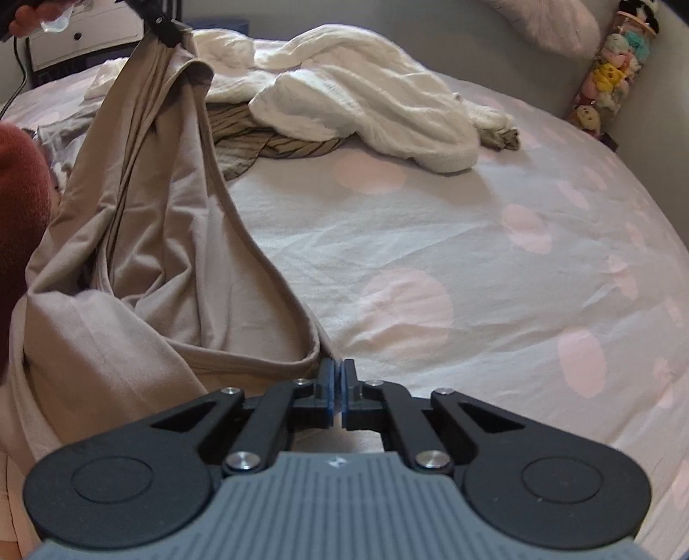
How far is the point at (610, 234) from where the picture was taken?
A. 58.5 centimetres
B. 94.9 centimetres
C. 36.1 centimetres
C
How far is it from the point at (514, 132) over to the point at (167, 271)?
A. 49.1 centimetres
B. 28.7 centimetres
A
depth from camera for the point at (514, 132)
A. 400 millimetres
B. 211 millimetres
A
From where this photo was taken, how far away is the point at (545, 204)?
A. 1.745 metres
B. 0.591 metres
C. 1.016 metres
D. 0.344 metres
D
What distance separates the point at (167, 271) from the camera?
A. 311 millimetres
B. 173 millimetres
B
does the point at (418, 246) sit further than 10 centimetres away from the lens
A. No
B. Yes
B
